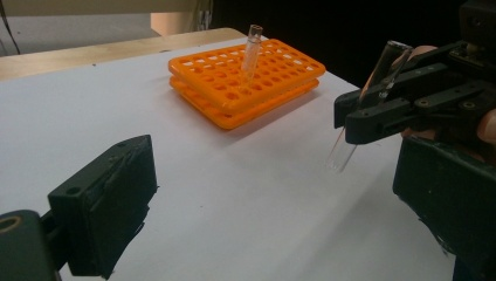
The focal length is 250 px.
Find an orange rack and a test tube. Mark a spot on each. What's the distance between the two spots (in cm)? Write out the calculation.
Orange rack: pixel (205, 79), depth ~ 32.8 cm
Test tube: pixel (248, 64), depth ~ 28.3 cm
Difference in the image plane ~ 5.6 cm
Depth difference = 32.8 - 28.3 = 4.5 cm
Straight-line distance = sqrt(difference in the image plane**2 + depth difference**2) = sqrt(5.6**2 + 4.5**2) = 7.2 cm
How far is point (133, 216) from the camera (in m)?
0.076
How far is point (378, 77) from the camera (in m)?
0.164
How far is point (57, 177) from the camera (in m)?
0.228
